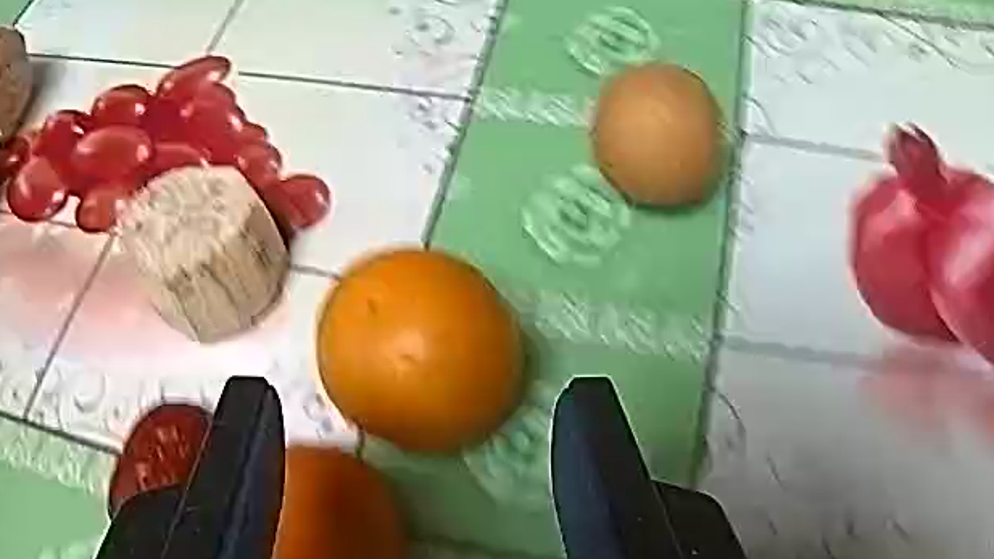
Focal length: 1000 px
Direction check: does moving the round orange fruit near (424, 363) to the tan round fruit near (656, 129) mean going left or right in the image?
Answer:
Right
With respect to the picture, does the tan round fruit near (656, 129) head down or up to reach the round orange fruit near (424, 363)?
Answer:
Down
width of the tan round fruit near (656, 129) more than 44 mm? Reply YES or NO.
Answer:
NO
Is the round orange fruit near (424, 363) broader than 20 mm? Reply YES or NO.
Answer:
YES
